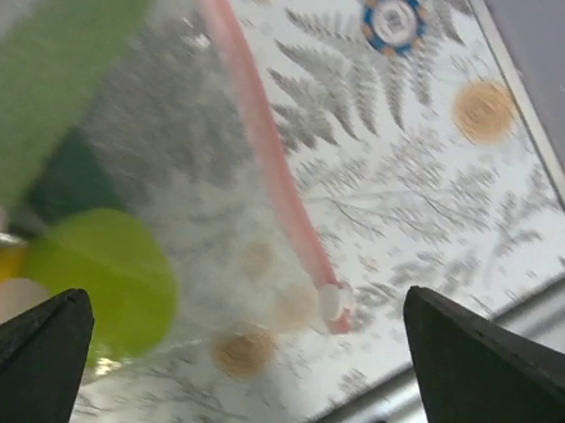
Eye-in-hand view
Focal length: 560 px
Tell me the distance from the viewpoint to pixel (x=88, y=118). [inches] Format: JSON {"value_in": 12.8}
ok so pixel (x=4, y=121) and pixel (x=413, y=373), which one is further away from the camera in this shot
Format: JSON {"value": "pixel (x=413, y=373)"}
What's the depth to pixel (x=304, y=417) in inches? Format: JSON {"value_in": 14.0}
Is pixel (x=157, y=103) nearer than 10 in to the camera or not? Format: JSON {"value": false}
Guess how far pixel (x=139, y=364) is from the lens. [inches] Format: JSON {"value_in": 13.2}
